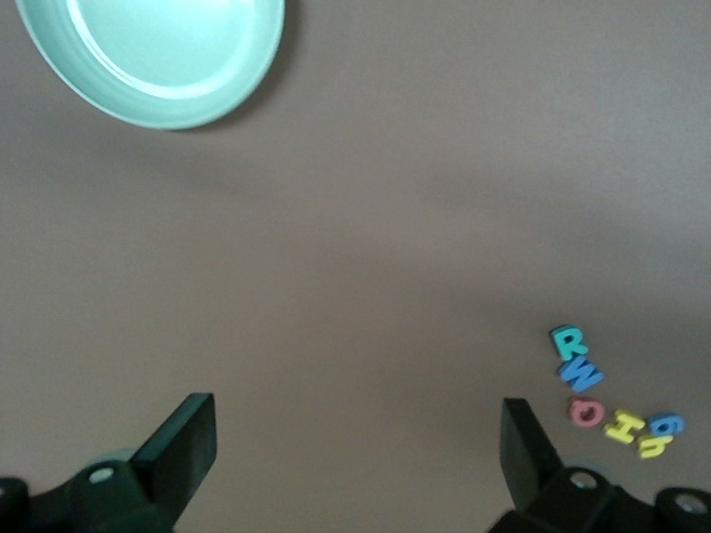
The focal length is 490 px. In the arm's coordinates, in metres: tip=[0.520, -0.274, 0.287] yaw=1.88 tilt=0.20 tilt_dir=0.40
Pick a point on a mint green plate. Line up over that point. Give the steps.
Mint green plate: pixel (158, 25)
Going straight down, the gripper lands at: (371, 215)
Error right in the image ≈ -0.166 m
Error up in the image ≈ 0.162 m
Image right, in the arm's axes = (cos(yaw), sin(yaw)) = (cos(1.88), sin(1.88)) = (-0.304, 0.953)
Image up, in the arm's axes = (-sin(yaw), cos(yaw)) = (-0.953, -0.304)
Move = error right × image right + error up × image up = -0.166 × (-0.304, 0.953) + 0.162 × (-0.953, -0.304) = (-0.104, -0.207) m
Goal = tip + move = (0.520, -0.274) + (-0.104, -0.207) = (0.416, -0.481) m
Distance to move = √((-0.104)² + (-0.207)²) = 0.232 m
Lined up before moving (within 0.02 m)? 0.232 ≥ 0.02, so no
